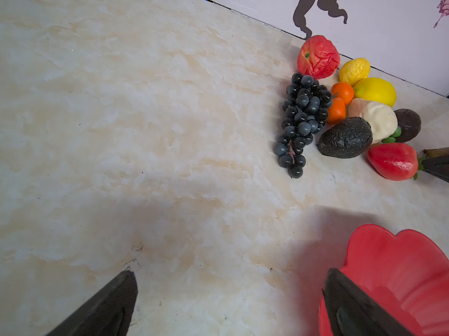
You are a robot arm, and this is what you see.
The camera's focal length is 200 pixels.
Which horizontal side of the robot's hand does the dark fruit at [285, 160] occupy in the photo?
right
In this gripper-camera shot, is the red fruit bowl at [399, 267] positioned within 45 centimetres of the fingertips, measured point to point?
Yes
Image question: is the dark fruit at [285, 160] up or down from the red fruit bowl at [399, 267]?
up
